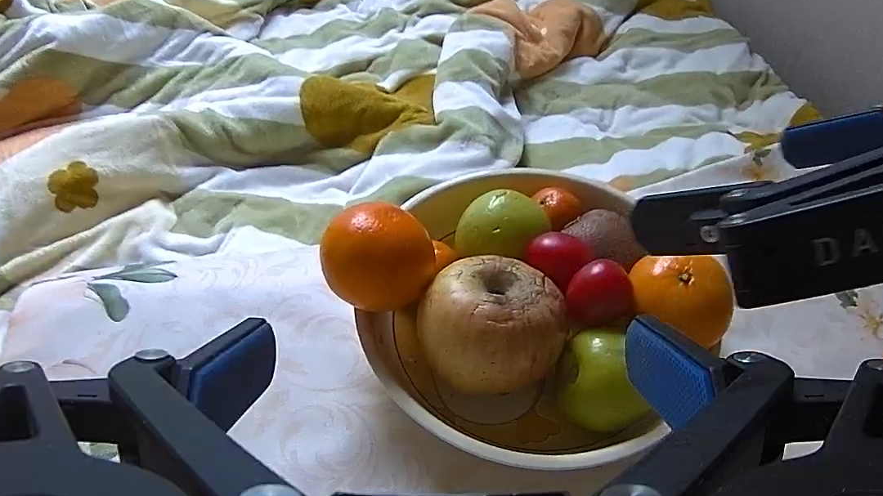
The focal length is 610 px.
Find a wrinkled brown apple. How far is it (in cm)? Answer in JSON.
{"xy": [490, 322], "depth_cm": 25.5}
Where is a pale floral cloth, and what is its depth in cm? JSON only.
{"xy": [205, 293], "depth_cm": 33.5}
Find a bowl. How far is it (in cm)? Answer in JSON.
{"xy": [443, 420], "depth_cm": 27.5}
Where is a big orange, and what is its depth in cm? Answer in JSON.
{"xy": [378, 252], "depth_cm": 27.3}
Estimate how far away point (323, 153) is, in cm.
70.3
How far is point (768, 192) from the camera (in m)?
0.130
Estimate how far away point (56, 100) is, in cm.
69.7
